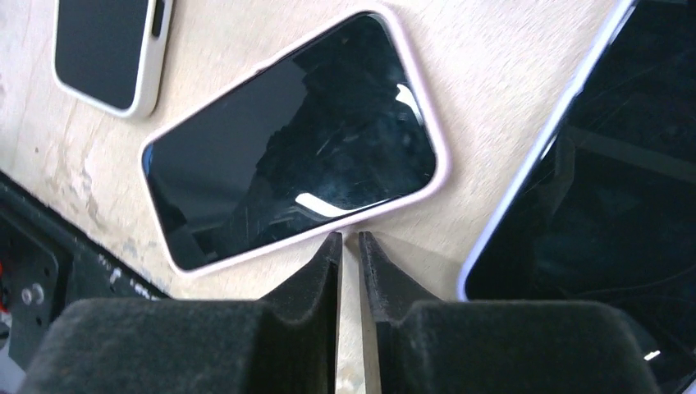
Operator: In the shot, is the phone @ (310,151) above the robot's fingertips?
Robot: Yes.
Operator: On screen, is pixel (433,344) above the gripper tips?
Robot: No.
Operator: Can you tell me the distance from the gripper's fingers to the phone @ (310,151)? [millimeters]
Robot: 40 mm.
